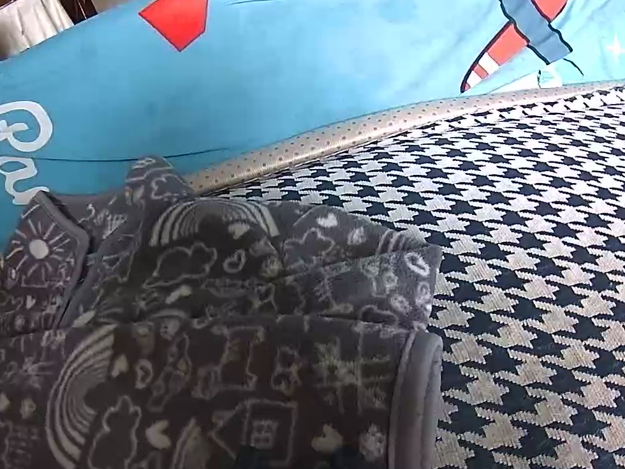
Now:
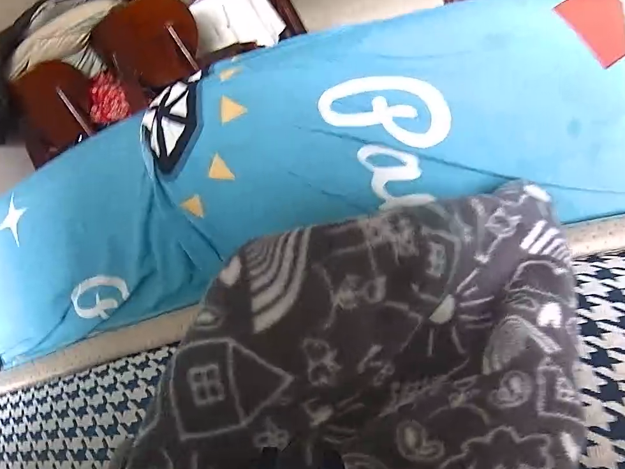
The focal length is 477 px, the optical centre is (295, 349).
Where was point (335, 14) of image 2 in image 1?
hidden
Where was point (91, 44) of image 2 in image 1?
out of view
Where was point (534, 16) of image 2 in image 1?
[122, 24]
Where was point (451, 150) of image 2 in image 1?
[56, 148]
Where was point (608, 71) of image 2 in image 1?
[183, 53]
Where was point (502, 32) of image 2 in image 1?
[93, 45]
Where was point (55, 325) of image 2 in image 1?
out of view
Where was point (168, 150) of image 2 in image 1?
out of view
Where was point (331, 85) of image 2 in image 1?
out of view
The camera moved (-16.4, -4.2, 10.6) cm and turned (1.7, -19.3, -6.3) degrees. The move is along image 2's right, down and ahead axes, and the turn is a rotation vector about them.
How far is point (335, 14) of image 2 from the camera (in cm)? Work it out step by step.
Same point in image 1: hidden, so can't triangulate
Depth ≈ 305.7 cm
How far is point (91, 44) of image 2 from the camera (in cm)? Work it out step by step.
Same point in image 1: out of view, so can't triangulate
Depth ≈ 123.3 cm
